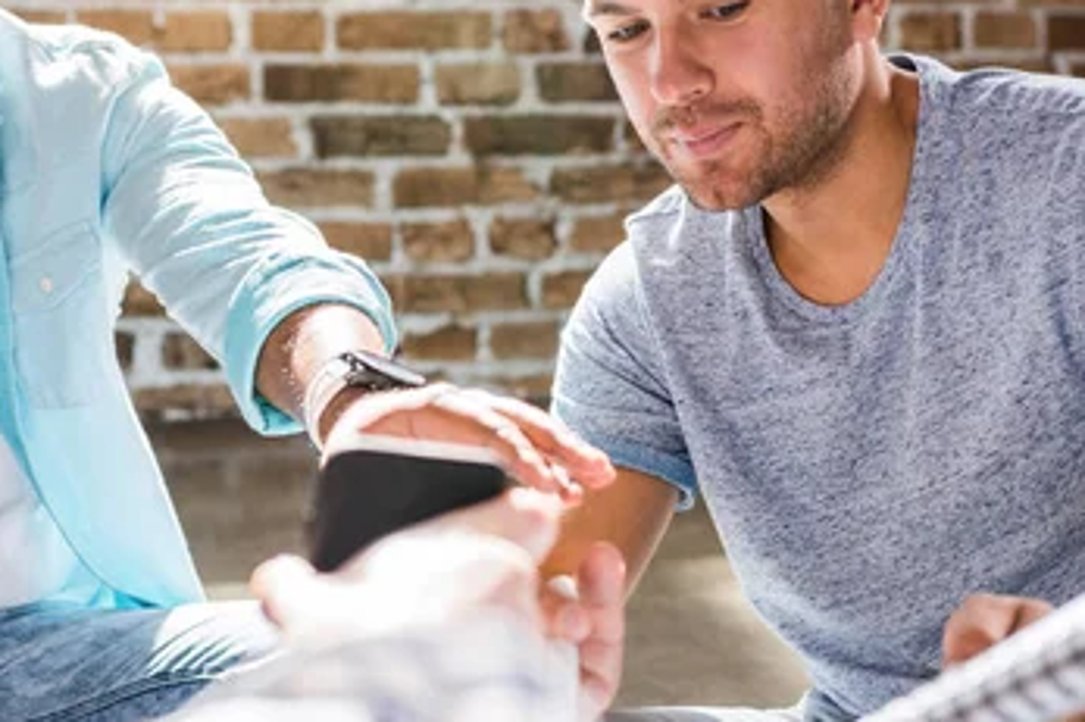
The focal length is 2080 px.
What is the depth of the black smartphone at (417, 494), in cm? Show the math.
Edges: (307, 556), (505, 466)
Physical size across the line of sight ≈ 14.2 cm
Size in the image = sqrt((505 - 307)^2 + (556 - 466)^2) = 217 px
Depth = focal length * physical size / size in the image = 2080 * 14.2 / 217 = 136.1 cm
